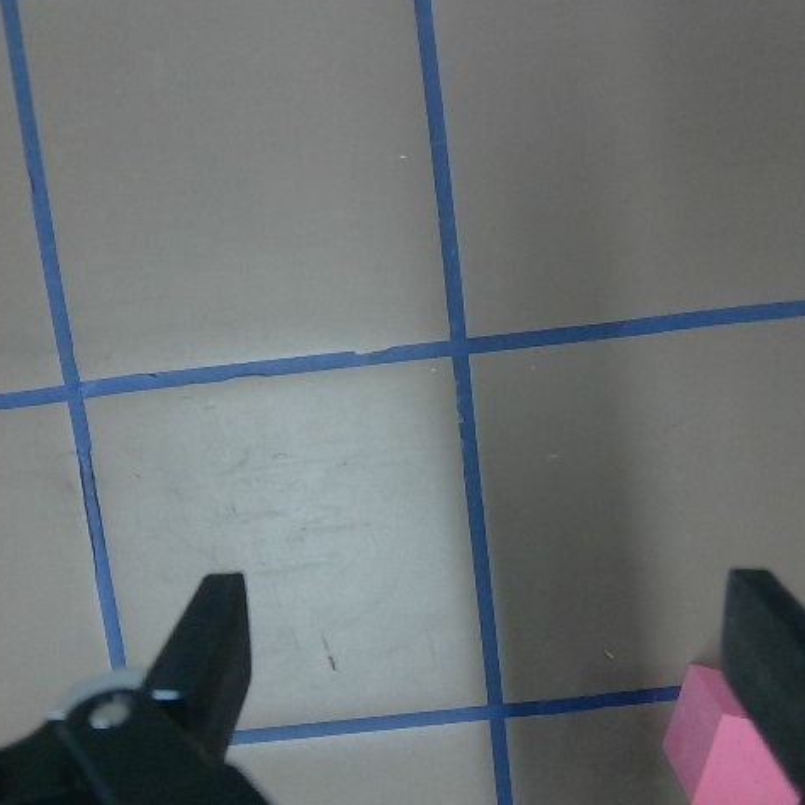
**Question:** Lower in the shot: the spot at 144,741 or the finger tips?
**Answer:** The spot at 144,741

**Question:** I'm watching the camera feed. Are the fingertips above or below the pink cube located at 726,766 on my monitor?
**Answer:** Above

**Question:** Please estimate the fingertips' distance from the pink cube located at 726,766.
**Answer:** Approx. 366 mm

